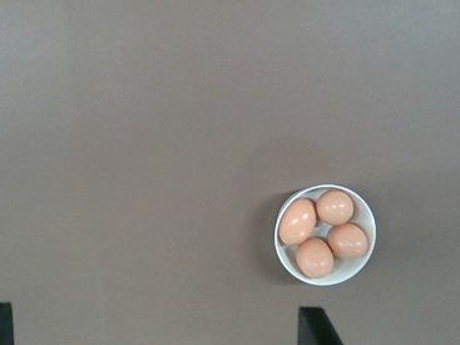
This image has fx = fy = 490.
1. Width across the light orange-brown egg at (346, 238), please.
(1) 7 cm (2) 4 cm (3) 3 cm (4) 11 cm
2
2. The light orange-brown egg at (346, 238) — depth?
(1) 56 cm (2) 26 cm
1
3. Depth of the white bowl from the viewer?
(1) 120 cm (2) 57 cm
2
